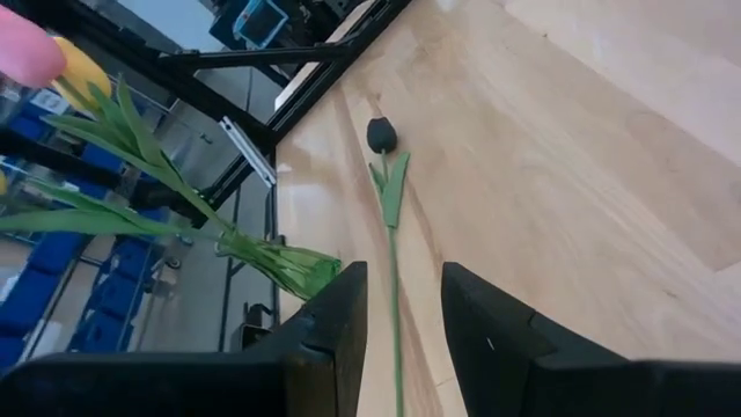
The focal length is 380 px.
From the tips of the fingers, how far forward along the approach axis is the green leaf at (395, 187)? Around 302mm.
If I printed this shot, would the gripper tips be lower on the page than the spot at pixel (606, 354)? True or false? False.
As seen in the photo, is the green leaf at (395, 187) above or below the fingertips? Above.
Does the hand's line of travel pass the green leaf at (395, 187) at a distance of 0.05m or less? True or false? False.
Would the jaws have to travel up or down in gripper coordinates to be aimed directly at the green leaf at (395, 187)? Down.
